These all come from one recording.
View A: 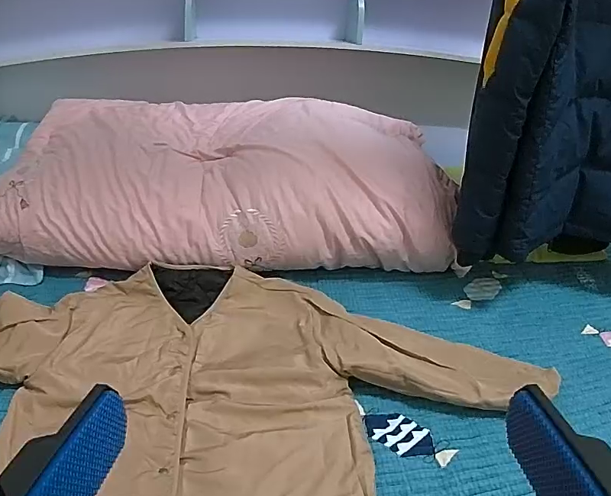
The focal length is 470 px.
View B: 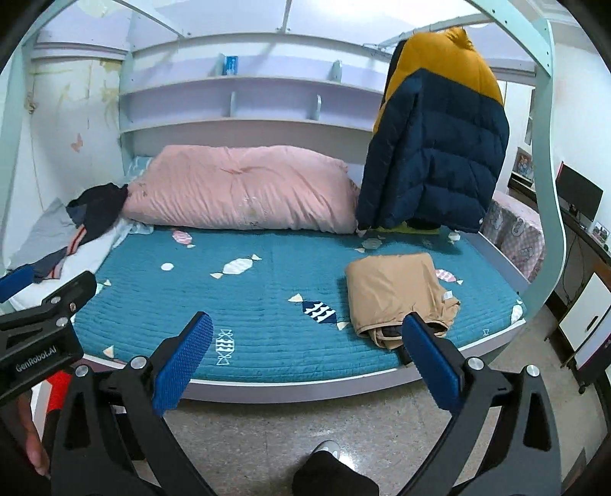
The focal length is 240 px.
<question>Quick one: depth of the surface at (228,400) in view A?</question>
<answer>around 59.7 cm</answer>
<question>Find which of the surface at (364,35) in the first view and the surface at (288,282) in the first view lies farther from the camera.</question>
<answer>the surface at (364,35) in the first view</answer>
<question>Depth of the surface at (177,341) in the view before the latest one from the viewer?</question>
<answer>around 70.3 cm</answer>
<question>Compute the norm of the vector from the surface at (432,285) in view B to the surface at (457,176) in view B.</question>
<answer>around 46.9 cm</answer>
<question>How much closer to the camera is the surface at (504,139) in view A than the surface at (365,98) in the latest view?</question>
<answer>53.2 cm</answer>
